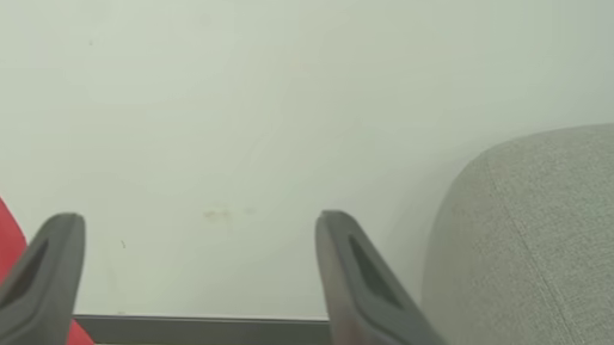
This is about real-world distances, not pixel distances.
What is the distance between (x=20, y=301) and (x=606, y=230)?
0.382m

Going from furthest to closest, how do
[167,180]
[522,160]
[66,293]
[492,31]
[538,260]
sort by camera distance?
[167,180] → [492,31] → [522,160] → [538,260] → [66,293]

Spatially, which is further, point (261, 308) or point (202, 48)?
point (261, 308)

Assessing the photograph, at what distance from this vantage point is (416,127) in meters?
0.633

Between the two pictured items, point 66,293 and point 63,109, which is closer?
point 66,293

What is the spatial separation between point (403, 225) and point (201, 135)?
0.823 feet

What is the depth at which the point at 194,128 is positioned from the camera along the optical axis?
64.9 centimetres

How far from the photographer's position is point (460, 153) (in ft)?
2.107

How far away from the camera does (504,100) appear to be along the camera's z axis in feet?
2.014

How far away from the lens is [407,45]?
0.596 meters

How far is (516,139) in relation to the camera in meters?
0.567

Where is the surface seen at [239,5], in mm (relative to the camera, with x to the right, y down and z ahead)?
(-67, -166, 588)

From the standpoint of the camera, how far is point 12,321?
0.080 m

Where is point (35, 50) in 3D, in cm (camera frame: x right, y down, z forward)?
(-29.8, -13.6, 62.1)

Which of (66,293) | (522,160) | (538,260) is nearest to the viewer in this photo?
(66,293)

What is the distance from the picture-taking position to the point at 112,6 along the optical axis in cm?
59.5

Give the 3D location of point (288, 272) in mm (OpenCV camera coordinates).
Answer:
(-22, 125, 728)

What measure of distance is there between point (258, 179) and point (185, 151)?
90 millimetres

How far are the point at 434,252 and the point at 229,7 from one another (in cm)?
31.2

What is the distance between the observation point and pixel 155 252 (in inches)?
28.70

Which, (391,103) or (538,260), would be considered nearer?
(538,260)

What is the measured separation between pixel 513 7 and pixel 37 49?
483 millimetres

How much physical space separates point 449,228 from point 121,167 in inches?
14.83
